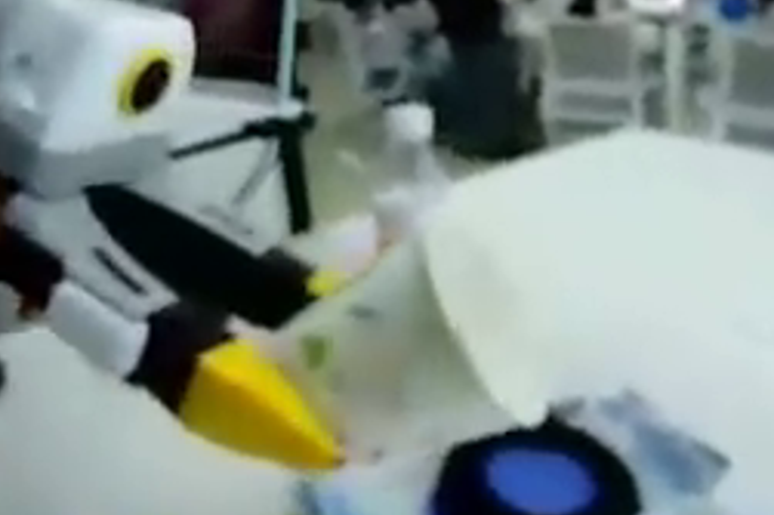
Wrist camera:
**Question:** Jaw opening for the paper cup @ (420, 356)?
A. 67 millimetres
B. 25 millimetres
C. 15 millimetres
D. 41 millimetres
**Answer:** A.

